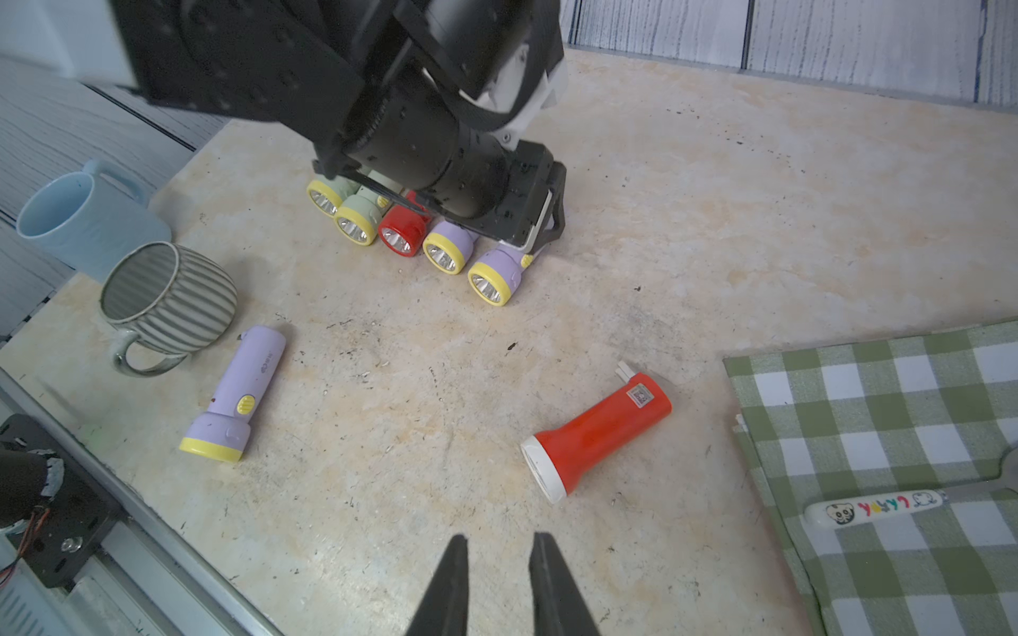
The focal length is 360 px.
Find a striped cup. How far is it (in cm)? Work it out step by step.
Position in the image: (167, 299)
Endpoints: (128, 254), (191, 352)
Size in the image = sqrt((191 - 128)**2 + (352 - 254)**2) = 117 px
Physical size ~ 11.1 cm
Distance from the camera = focal length * physical size / size in the image = 360 * 11.1 / 117 = 34.2 cm
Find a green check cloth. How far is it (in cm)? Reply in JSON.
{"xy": [871, 418], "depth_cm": 25.0}
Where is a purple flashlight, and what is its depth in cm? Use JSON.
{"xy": [217, 435], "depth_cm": 30.7}
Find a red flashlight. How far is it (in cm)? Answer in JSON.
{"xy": [404, 226], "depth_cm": 36.7}
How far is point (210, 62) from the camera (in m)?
0.13
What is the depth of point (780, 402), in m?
0.26
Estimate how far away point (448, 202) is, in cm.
23.9
